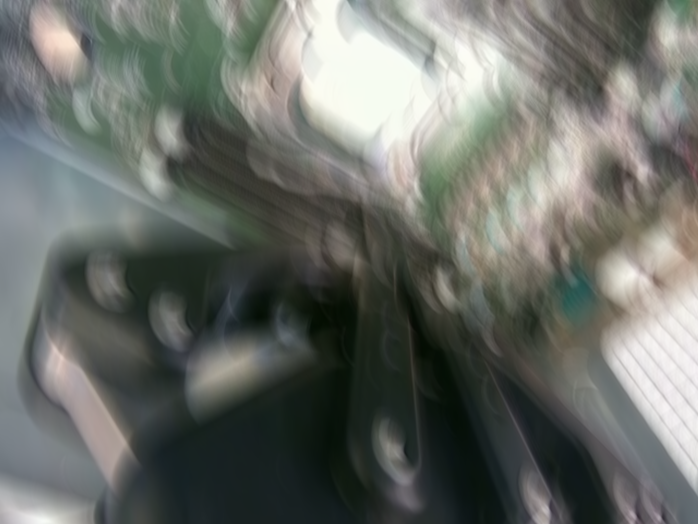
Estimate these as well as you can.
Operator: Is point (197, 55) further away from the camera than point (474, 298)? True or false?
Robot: false
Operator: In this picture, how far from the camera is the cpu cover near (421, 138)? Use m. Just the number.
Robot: 0.190
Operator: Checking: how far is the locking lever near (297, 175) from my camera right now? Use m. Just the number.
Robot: 0.203
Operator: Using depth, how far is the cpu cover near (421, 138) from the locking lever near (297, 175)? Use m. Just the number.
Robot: 0.059
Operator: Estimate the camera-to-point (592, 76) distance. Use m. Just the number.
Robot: 0.175
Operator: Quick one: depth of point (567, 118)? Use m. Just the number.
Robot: 0.190
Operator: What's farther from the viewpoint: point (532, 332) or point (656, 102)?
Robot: point (532, 332)
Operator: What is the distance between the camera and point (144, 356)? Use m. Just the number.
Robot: 0.065
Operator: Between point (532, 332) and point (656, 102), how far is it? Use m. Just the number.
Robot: 0.122
